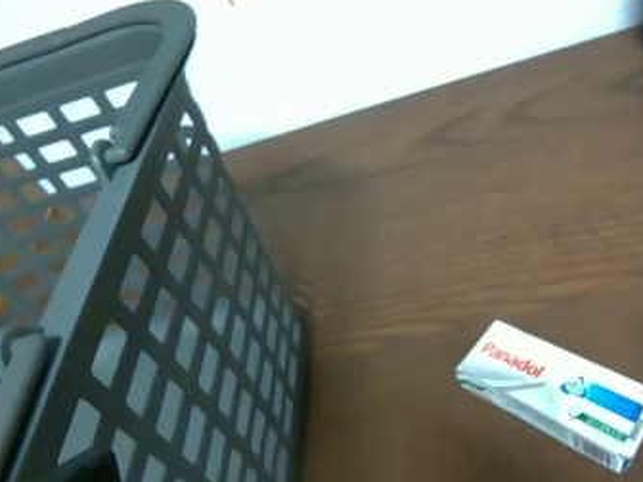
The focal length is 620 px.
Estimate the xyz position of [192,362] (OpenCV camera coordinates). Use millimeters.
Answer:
(-60, 58, 302)

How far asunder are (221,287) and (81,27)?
17.9 centimetres

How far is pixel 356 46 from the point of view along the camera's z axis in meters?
0.69

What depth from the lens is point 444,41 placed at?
0.68 metres

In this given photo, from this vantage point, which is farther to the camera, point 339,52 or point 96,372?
point 339,52

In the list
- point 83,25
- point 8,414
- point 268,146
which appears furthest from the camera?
point 268,146

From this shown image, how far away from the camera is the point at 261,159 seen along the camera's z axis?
74.5 cm

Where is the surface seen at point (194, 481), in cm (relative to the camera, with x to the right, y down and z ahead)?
(-5.7, 10.9, 28.4)

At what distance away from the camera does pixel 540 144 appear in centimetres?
57.9

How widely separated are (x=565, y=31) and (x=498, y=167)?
203 millimetres

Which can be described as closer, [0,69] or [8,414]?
[8,414]

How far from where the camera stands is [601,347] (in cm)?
41.4

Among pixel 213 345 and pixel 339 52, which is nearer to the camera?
pixel 213 345

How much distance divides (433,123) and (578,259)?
0.830ft

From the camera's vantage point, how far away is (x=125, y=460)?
247 mm

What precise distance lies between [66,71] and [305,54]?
35.0cm

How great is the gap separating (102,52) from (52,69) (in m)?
0.04

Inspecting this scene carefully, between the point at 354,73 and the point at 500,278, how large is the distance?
33.0cm

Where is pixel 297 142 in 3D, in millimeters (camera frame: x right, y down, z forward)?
(-25, -115, 739)

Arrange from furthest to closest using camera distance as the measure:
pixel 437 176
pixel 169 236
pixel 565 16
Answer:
1. pixel 565 16
2. pixel 437 176
3. pixel 169 236

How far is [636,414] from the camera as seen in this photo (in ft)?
1.12

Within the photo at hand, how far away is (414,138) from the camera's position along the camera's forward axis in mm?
659

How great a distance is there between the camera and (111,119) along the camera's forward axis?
408 mm
